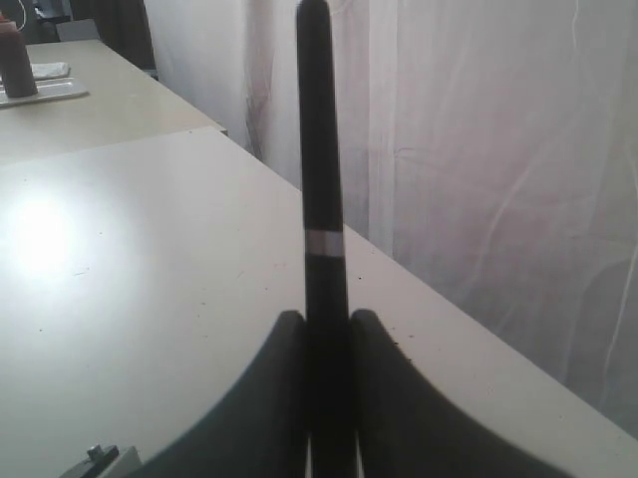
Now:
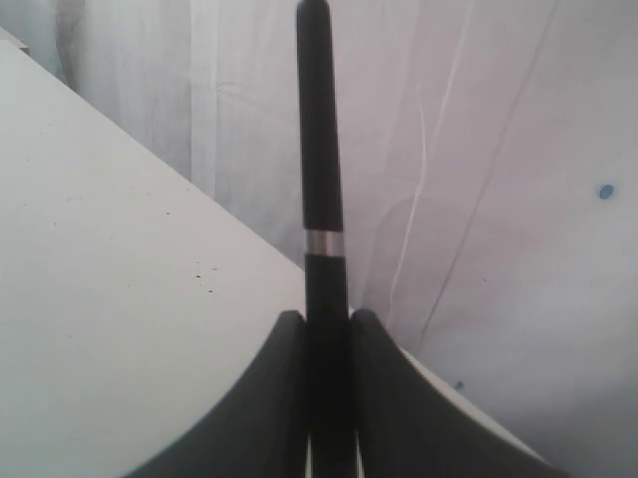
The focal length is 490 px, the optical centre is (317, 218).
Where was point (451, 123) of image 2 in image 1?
out of view
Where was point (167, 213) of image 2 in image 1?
[360, 278]
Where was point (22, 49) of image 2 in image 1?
[222, 131]
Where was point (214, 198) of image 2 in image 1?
[392, 257]
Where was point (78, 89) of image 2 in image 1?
[264, 159]
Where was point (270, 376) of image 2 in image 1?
on the gripper
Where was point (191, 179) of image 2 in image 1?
[368, 239]
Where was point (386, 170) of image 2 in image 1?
[592, 231]
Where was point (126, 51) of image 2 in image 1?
hidden
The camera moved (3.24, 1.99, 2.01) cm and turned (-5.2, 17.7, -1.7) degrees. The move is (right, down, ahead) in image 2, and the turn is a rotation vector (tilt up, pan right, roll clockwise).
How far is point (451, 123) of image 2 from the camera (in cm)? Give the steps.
In image 1: out of view, so can't triangulate
Depth ≈ 40.5 cm
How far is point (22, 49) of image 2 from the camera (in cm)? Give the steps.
In image 1: (222, 131)
Lens distortion: small
Without the rotation = (222, 131) rotated by (5.2, -17.7, 1.7) degrees = (48, 65)
Disparity in x = 48 − 22 = 26 px
Pixels from centre = 48 − 317 = -269 px
Depth = (focal length × move right − pixels from centre × move ahead) ÷ disparity = (490 × 3.24 − (-269) × 2.01) ÷ 26 = (1587.6 − (-540.69)) ÷ 26 = 2128.29 ÷ 26 = 81.9 cm
